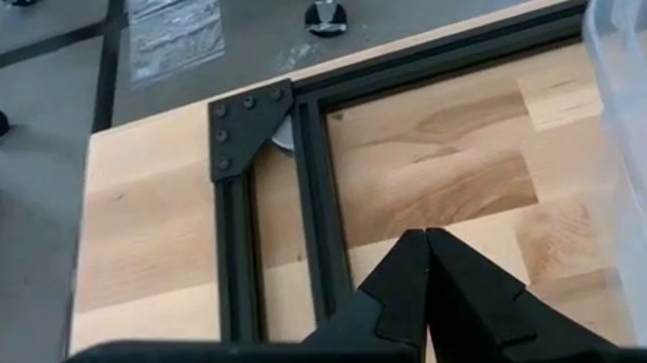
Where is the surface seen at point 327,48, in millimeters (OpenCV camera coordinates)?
(15, -399, 1400)

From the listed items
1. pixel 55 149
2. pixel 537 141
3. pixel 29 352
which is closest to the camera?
pixel 537 141

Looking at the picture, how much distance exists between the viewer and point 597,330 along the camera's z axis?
0.228 meters

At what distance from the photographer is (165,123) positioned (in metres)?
0.373

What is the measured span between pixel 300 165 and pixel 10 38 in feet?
6.947

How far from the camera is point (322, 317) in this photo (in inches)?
10.11

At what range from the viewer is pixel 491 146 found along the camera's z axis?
284 millimetres

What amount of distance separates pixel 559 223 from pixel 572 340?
222 mm

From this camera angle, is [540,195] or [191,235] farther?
[191,235]

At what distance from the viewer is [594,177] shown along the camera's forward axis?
0.842 feet

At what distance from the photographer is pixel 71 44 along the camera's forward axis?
71.32 inches

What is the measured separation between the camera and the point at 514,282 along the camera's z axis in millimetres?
74

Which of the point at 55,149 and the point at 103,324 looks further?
the point at 55,149

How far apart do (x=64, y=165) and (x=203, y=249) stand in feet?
4.794

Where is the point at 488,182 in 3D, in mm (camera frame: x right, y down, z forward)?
(100, 1, 276)

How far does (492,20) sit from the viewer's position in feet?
0.983

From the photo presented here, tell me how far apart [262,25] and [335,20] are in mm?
286

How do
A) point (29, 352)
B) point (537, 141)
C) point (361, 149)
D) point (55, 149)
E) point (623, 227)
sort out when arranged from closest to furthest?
point (623, 227) → point (537, 141) → point (361, 149) → point (29, 352) → point (55, 149)

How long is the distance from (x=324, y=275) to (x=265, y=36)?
4.394ft

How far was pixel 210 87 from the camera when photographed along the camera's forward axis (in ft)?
4.877

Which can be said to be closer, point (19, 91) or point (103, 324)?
point (103, 324)

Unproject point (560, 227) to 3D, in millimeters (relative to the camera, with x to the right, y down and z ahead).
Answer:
(134, 26, 253)

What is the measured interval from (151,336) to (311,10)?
3.939 ft
